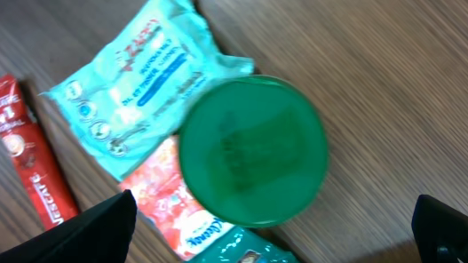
What forward distance along the gripper's axis separates the fingertips from the teal wipes pack at pixel 123,99?
1: 8 inches 2: 4 inches
2
How far in front of the tool tip does the small red-and-white packet at pixel 17,128 sit along the gripper's pointing direction, ignoring sideways offset?
1: 4 inches 2: 9 inches
1
The small red-and-white packet at pixel 17,128 sideways from the fingers: how far?
1: 7 inches to the left 2: 7 inches to the right
1
For alignment with the teal wipes pack at pixel 123,99, would you move the gripper left or right?
1: left 2: right
1
